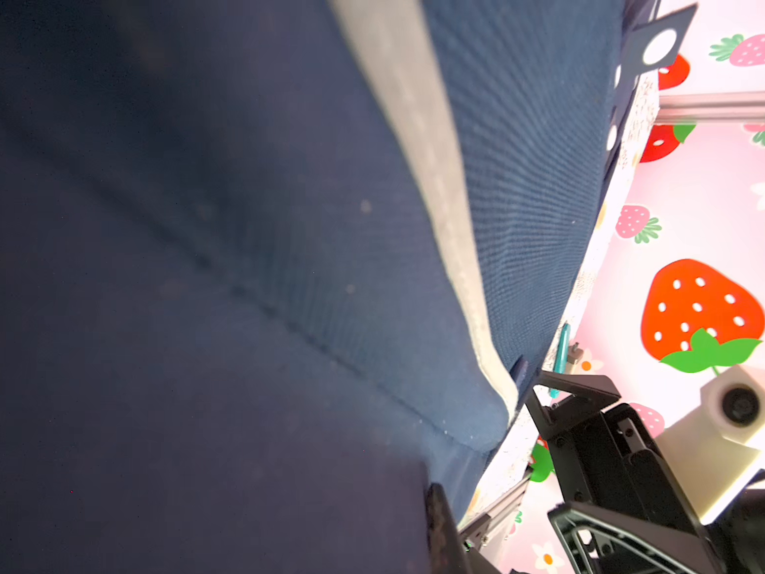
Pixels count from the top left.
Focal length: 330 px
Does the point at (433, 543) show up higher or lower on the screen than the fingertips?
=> lower
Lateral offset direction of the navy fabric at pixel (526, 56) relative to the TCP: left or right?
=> right
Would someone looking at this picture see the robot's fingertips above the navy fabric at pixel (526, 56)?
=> no
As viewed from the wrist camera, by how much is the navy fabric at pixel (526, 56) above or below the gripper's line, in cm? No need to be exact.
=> up 10
